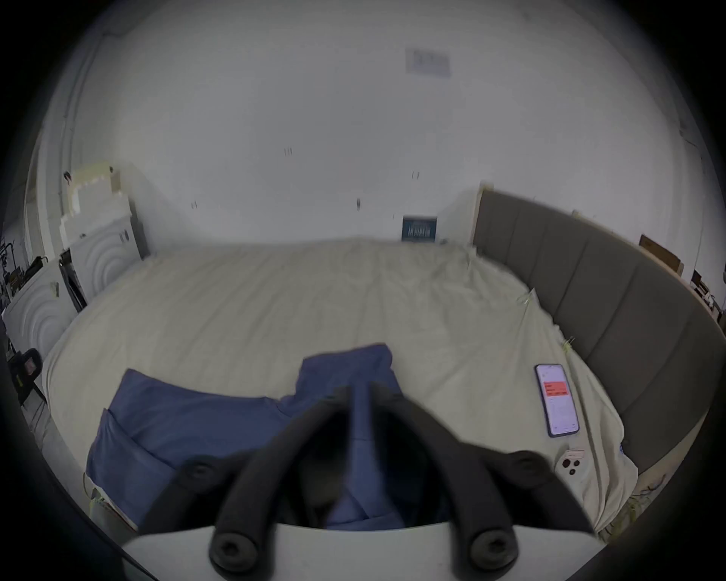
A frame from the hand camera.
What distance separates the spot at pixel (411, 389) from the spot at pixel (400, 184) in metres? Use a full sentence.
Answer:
distance from the spot at pixel (411, 389) to the spot at pixel (400, 184) is roughly 0.901 metres
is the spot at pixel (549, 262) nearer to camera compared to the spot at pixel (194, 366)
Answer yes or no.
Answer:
no
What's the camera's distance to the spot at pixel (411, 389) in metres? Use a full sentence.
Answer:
The spot at pixel (411, 389) lies at roughly 0.334 metres from the camera.
